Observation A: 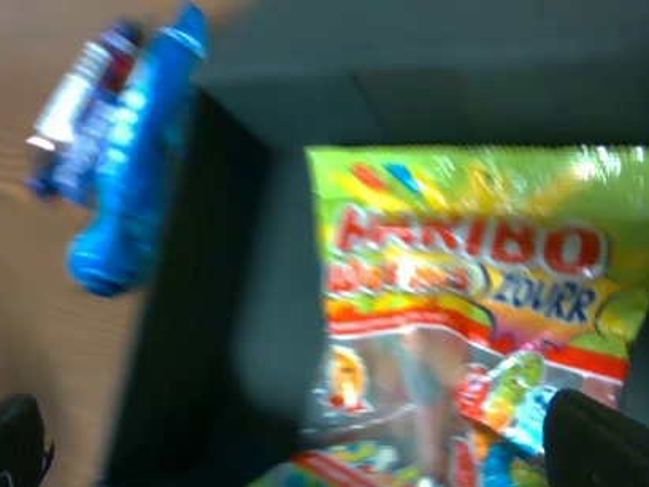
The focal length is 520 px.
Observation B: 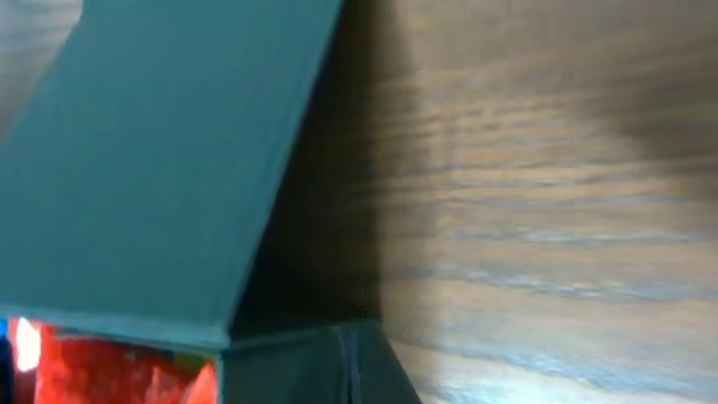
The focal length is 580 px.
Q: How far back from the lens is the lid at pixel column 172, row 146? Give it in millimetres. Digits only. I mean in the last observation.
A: 204
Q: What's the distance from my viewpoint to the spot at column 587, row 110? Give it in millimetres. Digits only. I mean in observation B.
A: 182
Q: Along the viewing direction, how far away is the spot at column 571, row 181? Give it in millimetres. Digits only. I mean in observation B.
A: 183
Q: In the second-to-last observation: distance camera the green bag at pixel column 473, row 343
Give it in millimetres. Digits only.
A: 213
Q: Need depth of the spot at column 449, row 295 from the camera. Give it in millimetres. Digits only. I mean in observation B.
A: 202
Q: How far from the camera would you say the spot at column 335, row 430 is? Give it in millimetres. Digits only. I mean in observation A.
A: 222
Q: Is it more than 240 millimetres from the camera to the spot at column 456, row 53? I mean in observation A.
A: No
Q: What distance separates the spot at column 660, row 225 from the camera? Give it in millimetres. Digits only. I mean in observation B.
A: 170
